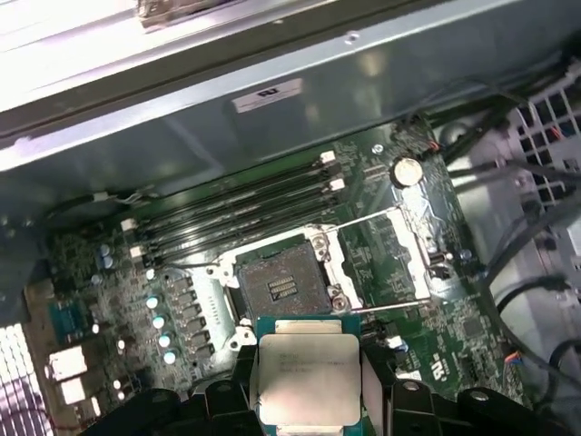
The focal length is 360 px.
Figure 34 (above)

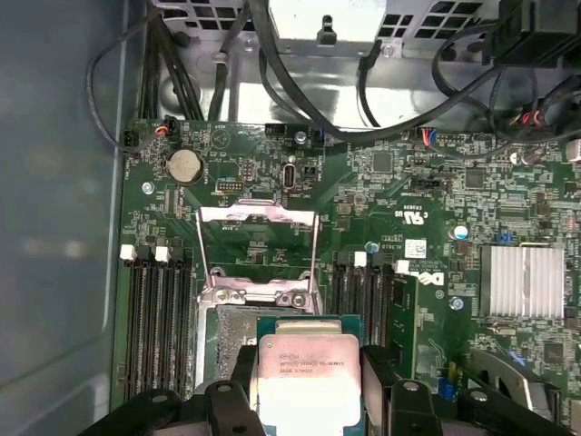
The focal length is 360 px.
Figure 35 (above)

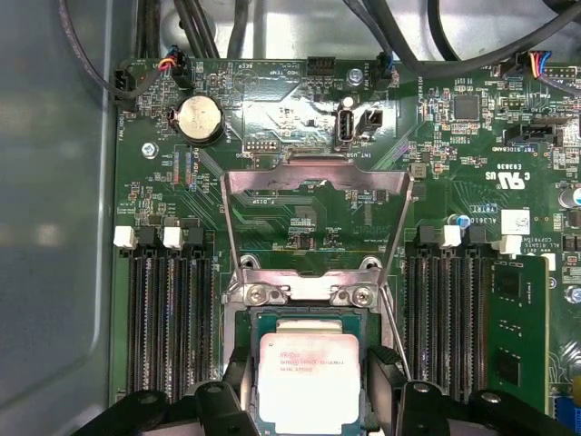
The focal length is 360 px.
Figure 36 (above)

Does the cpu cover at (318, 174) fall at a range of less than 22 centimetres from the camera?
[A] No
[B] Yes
B
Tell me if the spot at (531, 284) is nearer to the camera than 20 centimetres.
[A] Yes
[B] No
A
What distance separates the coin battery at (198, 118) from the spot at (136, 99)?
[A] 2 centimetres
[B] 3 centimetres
B
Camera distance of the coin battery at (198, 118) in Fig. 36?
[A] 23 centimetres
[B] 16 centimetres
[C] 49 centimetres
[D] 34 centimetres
B
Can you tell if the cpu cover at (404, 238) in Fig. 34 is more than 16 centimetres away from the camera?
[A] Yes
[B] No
A
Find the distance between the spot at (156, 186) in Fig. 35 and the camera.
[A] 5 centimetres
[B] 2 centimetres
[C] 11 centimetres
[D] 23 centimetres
D
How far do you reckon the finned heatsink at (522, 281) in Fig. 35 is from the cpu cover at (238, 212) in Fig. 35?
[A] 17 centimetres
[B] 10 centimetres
A
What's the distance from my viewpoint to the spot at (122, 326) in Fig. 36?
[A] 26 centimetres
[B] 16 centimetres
B
